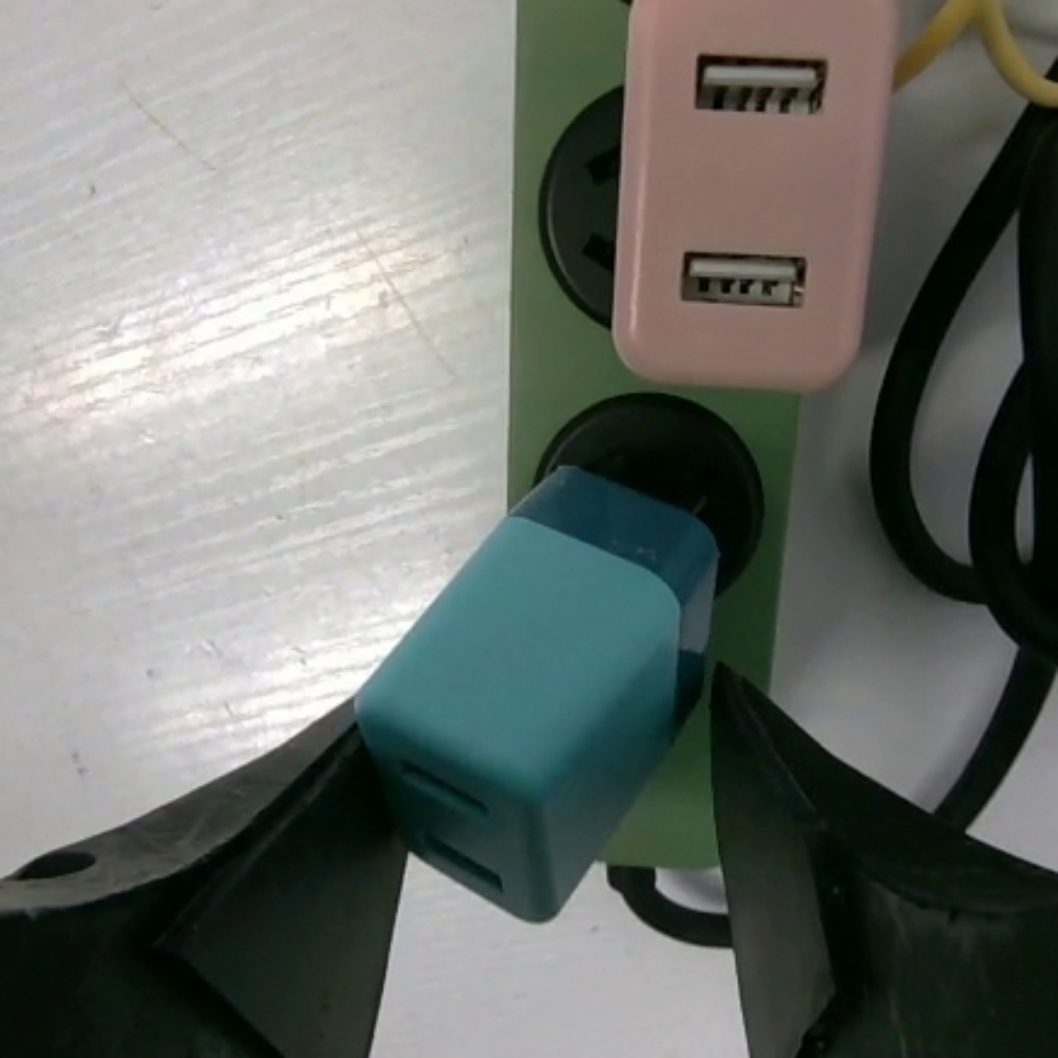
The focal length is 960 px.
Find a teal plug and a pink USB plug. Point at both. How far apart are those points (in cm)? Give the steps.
Teal plug: pixel (542, 704), depth ≈ 10.6 cm
Pink USB plug: pixel (748, 195), depth ≈ 9.5 cm
Difference in the image plane ≈ 5.7 cm
Depth difference = 10.6 − 9.5 = 1.1 cm
Distance = √(difference in the image plane² + depth difference²) = √(5.7² + 1.1²) = 5.8 cm
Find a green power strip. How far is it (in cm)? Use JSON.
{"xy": [542, 401], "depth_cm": 14.1}
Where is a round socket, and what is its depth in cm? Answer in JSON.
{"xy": [651, 457], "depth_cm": 13.7}
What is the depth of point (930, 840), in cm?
8.3
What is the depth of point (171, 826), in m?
0.087
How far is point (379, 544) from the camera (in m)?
0.187
